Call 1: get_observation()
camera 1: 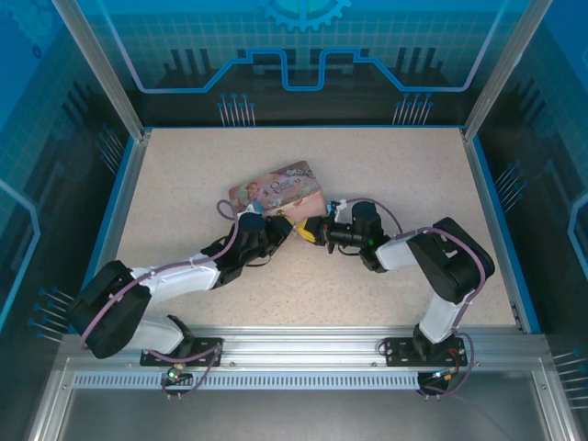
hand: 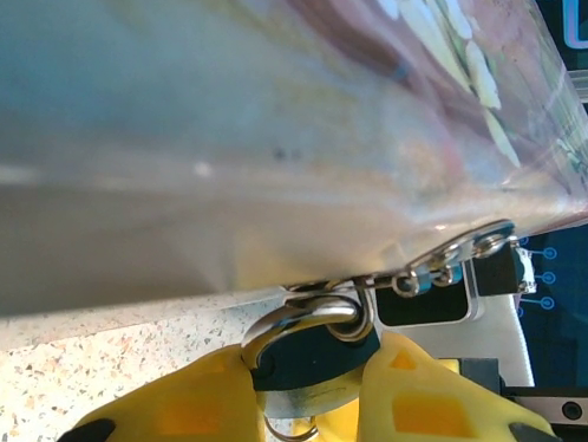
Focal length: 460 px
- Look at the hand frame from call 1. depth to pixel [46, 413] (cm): 17.2
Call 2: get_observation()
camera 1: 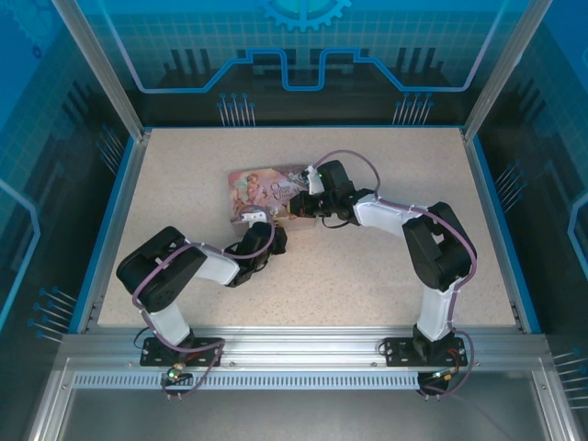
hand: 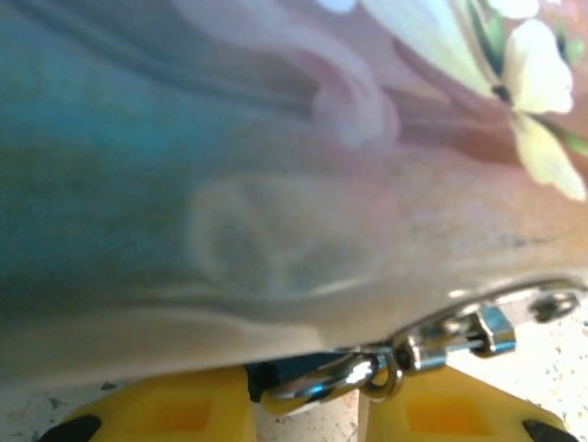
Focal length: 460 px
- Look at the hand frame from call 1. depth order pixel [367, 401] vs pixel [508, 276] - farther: pixel [508, 276]
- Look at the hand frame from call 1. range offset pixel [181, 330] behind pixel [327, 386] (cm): 14.2
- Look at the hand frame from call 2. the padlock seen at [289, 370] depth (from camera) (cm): 7.2
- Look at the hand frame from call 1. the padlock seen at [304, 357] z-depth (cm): 8.6
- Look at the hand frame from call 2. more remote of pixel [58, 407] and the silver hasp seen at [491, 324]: pixel [58, 407]
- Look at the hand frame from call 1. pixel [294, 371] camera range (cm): 8.5
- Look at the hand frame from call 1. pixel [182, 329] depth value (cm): 22.8
